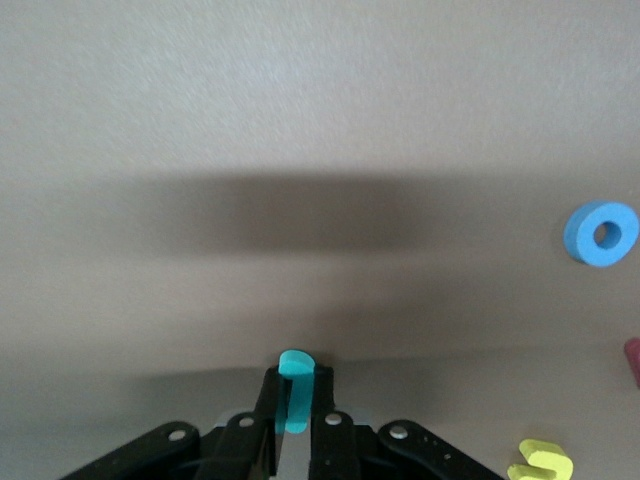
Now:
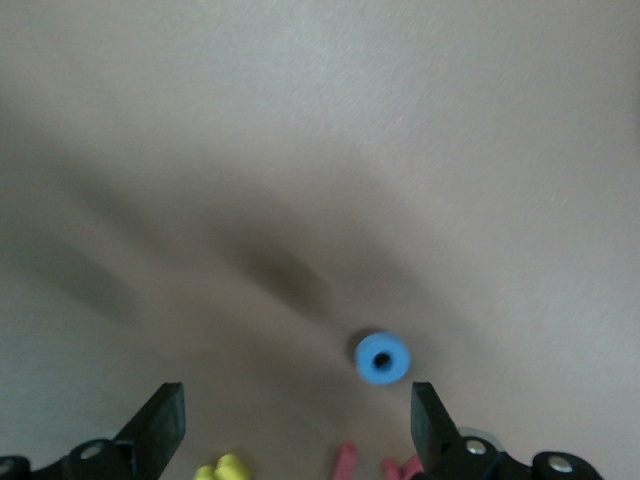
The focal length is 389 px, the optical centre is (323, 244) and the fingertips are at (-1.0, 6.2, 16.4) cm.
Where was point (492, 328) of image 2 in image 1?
out of view
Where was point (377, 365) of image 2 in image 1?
[601, 243]
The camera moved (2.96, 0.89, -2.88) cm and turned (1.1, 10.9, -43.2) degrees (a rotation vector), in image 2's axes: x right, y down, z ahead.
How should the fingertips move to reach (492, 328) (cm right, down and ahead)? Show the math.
In image 1: out of view, so can't triangulate
Depth by eye ~ 19.2 cm
Right of the camera = (x - centre x) * depth / focal length = (492 - 323) * 19.2 / 389 = 8.3 cm
Down from the camera = (y - centre y) * depth / focal length = (328 - 244) * 19.2 / 389 = 4.1 cm
From the fingertips = (right, down, depth) - fingertips = (8.3, 4.1, 19.2) - (-1.0, 6.2, 16.4) = (9.3, -2.1, 2.8) cm
If I closed now, would that point be between the fingertips? no
